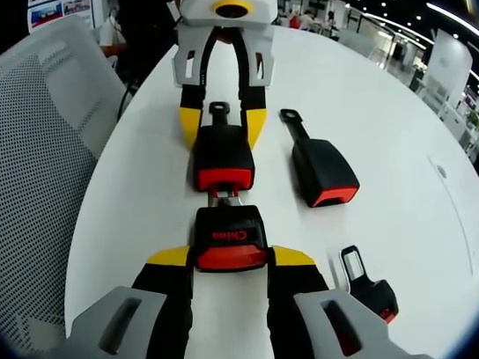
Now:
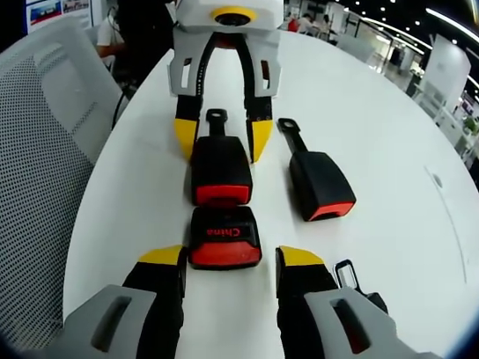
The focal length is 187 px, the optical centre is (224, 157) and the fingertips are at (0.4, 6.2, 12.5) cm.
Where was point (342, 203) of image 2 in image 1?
[346, 188]
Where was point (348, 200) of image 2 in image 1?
[351, 185]
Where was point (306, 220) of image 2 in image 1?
[310, 206]
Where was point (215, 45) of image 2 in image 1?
[216, 38]
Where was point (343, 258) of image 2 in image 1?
[348, 244]
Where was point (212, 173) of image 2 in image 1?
[214, 159]
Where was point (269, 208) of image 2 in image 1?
[272, 194]
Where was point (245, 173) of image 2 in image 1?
[247, 159]
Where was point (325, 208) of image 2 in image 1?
[328, 193]
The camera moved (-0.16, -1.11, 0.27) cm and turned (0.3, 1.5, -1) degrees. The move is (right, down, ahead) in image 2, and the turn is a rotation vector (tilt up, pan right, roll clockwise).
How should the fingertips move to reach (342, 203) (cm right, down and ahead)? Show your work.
Match in image 1: (346, 188)
Lens distortion: too large to triangulate
Depth ≈ 13.8 cm
Right of the camera ≈ 10.4 cm
Down from the camera ≈ 4.1 cm
From the fingertips = (right, down, depth) - fingertips = (10.4, 4.1, 13.8) - (0.4, 6.2, 12.5) = (10.0, -2.1, 1.3) cm
Between the fingers? no
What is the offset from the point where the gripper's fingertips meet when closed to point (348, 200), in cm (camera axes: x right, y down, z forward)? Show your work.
Match in image 1: (351, 185)
Lens distortion: too large to triangulate
Depth ≈ 14.0 cm
Right of the camera ≈ 11.2 cm
Down from the camera ≈ 3.9 cm
From the fingertips = (right, down, depth) - fingertips = (11.2, 3.9, 14.0) - (0.4, 6.2, 12.5) = (10.8, -2.3, 1.5) cm
Between the fingers? no
